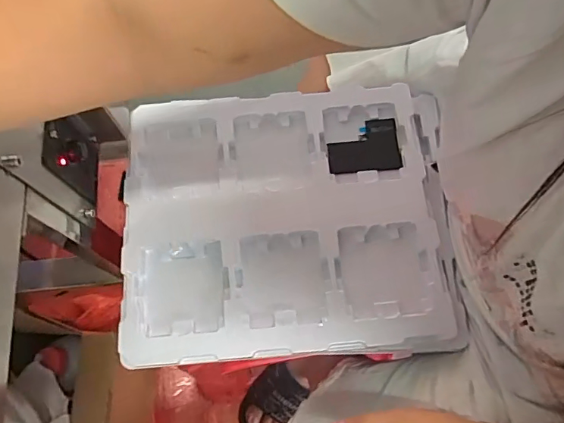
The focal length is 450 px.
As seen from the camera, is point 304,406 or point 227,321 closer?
point 227,321

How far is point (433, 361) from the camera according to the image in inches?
17.27

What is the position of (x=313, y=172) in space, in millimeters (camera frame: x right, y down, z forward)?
(34, -42, 483)

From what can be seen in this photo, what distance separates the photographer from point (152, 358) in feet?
1.374

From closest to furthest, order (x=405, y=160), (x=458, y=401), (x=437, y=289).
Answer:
(x=458, y=401) → (x=437, y=289) → (x=405, y=160)

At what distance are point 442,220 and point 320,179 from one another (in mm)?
134

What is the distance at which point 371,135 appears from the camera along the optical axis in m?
0.498

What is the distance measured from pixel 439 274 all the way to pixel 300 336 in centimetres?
15.0

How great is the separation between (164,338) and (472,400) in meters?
0.283

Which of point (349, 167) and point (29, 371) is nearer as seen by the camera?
point (349, 167)

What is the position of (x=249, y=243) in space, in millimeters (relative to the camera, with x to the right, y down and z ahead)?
(-33, 33, 452)

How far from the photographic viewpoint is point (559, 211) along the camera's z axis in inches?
8.44

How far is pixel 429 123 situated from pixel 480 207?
25.6cm

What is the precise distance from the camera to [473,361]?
1.346 ft

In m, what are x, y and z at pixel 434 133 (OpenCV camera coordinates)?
(0.173, -0.088, 0.506)

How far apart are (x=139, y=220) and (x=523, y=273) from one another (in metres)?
0.356

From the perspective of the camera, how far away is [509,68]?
0.182 m

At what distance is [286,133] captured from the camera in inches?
19.79

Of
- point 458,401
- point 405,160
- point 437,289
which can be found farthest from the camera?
point 405,160

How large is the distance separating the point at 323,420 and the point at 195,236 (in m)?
0.231

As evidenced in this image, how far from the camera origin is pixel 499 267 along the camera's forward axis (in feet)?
0.891

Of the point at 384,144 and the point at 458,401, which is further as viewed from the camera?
the point at 384,144

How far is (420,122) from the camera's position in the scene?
1.636 ft
